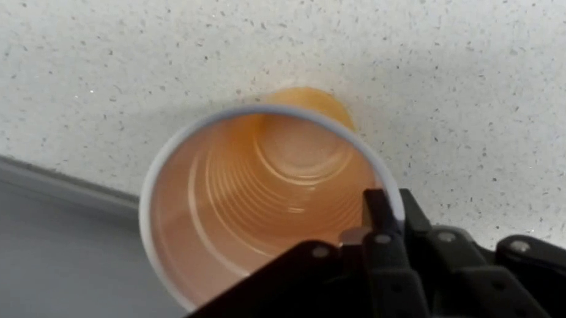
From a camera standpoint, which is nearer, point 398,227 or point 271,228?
point 398,227

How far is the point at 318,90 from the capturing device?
0.251m

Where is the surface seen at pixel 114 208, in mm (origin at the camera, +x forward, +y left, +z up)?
(282, 104, -31)

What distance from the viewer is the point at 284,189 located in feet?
0.805

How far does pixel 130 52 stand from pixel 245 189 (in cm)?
10.4

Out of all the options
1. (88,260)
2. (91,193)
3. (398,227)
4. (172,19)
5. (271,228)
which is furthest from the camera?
(88,260)

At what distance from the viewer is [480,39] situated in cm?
23.0

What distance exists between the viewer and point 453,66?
237mm

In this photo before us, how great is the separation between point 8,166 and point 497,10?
0.292m

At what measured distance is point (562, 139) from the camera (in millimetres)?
242

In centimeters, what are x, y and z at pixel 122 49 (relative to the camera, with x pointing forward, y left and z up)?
(25.9, 9.0, 6.1)

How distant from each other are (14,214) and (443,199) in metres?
0.276

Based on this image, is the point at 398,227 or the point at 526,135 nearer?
the point at 398,227

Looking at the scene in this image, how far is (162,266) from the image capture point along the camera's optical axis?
0.180 metres

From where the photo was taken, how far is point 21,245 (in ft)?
1.025

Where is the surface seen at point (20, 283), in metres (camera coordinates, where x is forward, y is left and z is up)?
(0.324, 0.184, -0.088)

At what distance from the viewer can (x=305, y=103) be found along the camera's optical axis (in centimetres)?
24.9

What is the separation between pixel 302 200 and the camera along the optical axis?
0.242m

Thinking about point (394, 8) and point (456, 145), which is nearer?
point (394, 8)

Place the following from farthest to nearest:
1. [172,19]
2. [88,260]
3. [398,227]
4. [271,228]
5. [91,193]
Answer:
[88,260], [91,193], [172,19], [271,228], [398,227]

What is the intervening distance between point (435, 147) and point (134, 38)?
0.181 metres

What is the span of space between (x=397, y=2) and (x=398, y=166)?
0.298 ft

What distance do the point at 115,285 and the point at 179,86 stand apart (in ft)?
0.495
